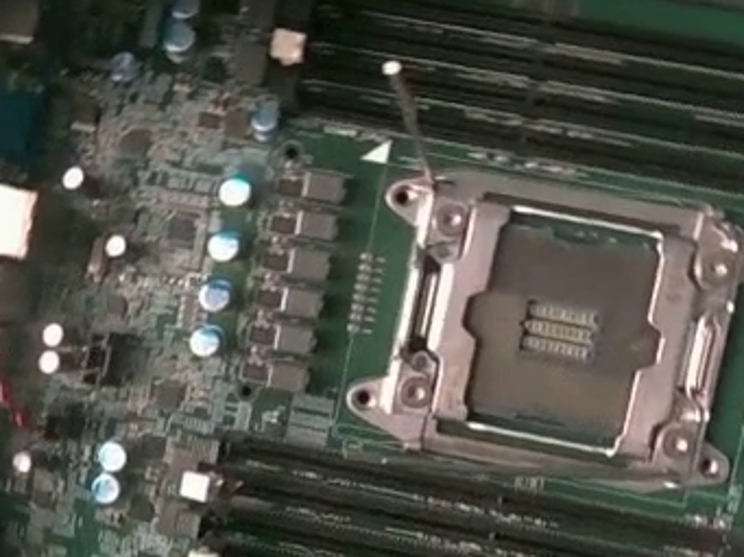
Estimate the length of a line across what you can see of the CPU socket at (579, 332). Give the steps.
Real span ≈ 8.5 cm
Edge pixels: (404, 298), (721, 361)
Apparent span = √((721 − 404)² + (361 − 298)²) = 323 px
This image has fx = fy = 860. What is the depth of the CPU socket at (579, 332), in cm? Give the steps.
Depth = focal length × real span ÷ apparent span = 860 × 8.5 ÷ 323 = 22.6 cm
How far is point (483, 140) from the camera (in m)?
0.23
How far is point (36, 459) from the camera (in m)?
0.24
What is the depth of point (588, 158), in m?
0.23
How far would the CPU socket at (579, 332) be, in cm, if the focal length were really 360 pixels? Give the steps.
Depth = focal length × real span ÷ apparent span = 360 × 8.5 ÷ 323 = 9.5 cm
